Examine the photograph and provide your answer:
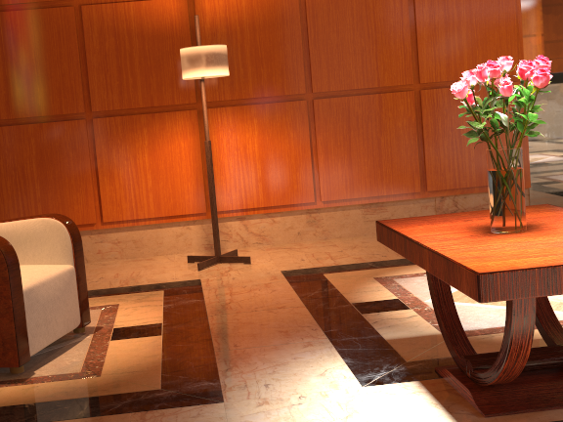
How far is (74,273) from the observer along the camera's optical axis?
412 cm

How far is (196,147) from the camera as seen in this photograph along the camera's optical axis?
20.5 ft

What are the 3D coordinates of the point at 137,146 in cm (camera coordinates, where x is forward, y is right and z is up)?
(618, -104, 47)

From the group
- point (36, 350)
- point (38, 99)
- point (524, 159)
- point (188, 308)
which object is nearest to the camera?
point (36, 350)

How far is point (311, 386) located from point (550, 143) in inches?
161

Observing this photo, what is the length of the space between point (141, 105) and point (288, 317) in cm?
253

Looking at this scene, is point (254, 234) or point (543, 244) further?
point (254, 234)

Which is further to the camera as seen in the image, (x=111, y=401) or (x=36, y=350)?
(x=36, y=350)

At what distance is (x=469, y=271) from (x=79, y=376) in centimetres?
180

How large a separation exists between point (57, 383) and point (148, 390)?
1.40 ft

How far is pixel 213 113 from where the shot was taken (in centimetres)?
623

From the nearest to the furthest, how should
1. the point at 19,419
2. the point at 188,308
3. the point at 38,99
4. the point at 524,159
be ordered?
the point at 19,419, the point at 188,308, the point at 38,99, the point at 524,159

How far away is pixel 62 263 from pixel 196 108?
2.37m

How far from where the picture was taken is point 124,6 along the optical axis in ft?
19.9

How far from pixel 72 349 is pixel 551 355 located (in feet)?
6.90

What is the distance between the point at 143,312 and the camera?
459 cm

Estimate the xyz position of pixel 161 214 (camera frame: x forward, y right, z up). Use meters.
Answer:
(6.26, -0.87, -0.02)

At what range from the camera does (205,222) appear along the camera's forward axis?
20.9ft

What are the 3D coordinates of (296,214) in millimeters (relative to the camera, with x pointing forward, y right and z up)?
(6444, 110, -25)

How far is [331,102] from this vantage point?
633cm

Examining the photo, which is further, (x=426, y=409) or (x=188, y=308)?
(x=188, y=308)

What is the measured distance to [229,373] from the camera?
3418 mm

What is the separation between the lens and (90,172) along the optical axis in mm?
6163
